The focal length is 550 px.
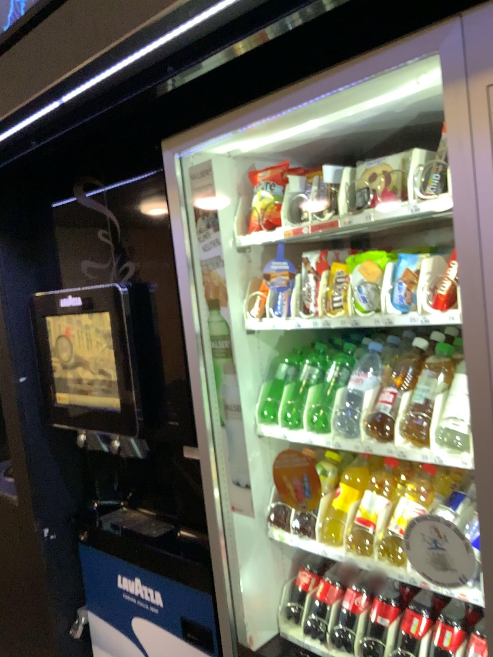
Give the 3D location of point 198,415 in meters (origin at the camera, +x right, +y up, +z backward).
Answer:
(-0.12, -0.23, -1.34)

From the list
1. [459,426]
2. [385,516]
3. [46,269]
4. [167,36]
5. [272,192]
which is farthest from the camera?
[46,269]

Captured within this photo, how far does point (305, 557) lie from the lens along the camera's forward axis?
4.82 feet

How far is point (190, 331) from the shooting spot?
1.29m

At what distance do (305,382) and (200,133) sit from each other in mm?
634

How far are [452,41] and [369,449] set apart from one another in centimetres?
79

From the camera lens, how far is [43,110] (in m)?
1.11

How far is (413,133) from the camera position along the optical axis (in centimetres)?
133

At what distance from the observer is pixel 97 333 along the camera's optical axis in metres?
1.57

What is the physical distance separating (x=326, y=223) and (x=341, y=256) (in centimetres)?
16

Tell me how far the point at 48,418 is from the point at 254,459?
2.42 ft

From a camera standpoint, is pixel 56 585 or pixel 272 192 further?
pixel 56 585

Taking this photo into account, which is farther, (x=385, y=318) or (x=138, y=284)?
(x=138, y=284)

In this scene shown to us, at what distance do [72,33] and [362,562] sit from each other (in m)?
1.22

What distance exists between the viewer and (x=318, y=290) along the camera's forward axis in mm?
1245

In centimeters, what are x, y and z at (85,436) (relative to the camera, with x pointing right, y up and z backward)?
(-50, -36, -174)

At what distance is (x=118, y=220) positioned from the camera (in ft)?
4.90

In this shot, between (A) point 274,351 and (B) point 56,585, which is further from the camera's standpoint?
(B) point 56,585

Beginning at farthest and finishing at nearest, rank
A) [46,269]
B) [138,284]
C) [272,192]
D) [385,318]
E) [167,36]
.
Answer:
[46,269] → [138,284] → [272,192] → [385,318] → [167,36]

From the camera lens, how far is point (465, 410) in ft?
3.23

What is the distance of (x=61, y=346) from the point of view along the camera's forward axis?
66.9 inches

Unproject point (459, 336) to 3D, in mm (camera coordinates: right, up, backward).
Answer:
(417, -29, -1075)

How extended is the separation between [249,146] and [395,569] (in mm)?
964
